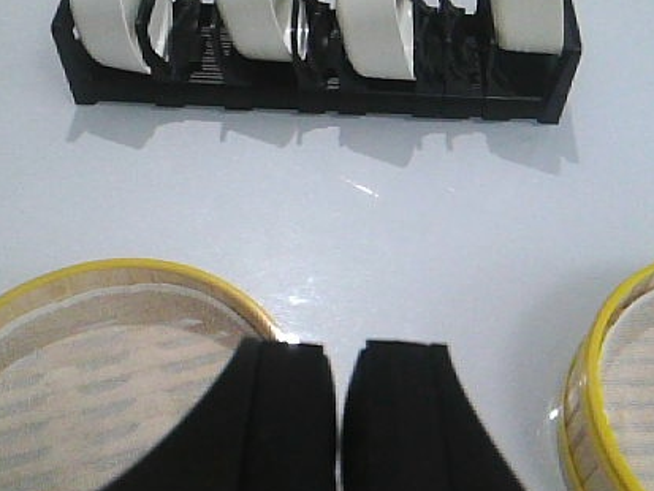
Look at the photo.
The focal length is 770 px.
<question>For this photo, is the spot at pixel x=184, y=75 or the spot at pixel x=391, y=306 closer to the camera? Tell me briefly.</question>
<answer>The spot at pixel x=391, y=306 is closest.</answer>
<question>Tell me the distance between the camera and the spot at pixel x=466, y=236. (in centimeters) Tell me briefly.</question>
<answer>Around 57.2cm.</answer>
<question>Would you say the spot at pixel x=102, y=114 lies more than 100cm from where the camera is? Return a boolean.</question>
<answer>false</answer>
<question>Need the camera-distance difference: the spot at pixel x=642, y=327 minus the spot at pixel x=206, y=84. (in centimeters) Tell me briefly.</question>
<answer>I'd say -14.5cm.</answer>
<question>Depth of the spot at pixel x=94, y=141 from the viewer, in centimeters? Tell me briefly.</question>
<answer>Depth: 62.3cm.</answer>
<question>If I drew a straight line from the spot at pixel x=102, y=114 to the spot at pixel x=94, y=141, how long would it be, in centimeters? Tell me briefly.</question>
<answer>Around 3.0cm, point to point.</answer>
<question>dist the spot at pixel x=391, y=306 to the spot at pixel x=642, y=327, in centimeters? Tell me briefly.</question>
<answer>16.1cm or so.</answer>
